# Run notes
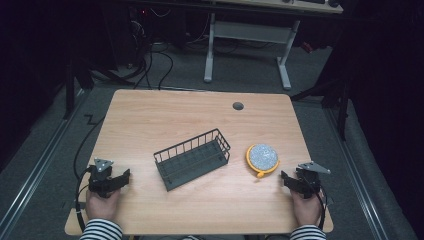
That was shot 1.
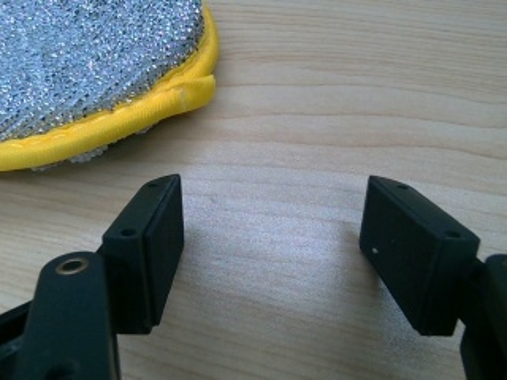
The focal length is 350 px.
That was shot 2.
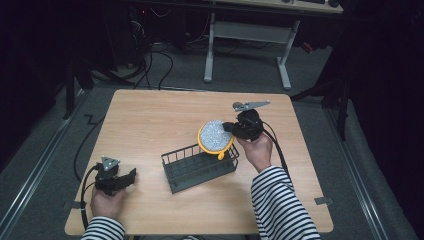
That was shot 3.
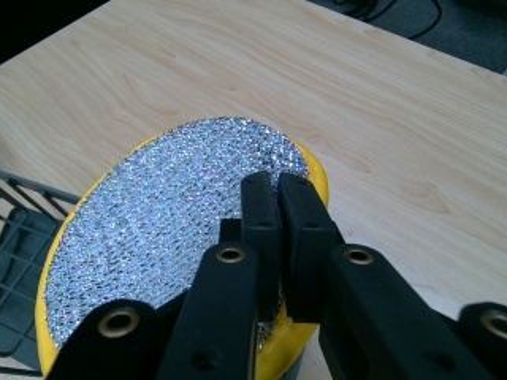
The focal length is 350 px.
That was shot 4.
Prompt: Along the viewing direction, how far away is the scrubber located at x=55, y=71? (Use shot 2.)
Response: Close to 10.6 cm.

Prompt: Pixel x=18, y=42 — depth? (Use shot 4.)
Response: Around 59.2 cm.

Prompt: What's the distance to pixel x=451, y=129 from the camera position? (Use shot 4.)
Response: 31.3 cm, roughly.

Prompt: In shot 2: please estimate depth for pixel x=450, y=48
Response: Approximately 15.4 cm.

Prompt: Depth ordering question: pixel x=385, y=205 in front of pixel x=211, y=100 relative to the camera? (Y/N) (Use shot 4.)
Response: Y.

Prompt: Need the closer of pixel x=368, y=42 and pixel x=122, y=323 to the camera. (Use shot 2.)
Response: That's pixel x=122, y=323.

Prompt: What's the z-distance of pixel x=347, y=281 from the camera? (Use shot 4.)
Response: Maybe 6.6 cm.

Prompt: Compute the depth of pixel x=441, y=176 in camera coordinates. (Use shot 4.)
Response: Approximately 28.8 cm.

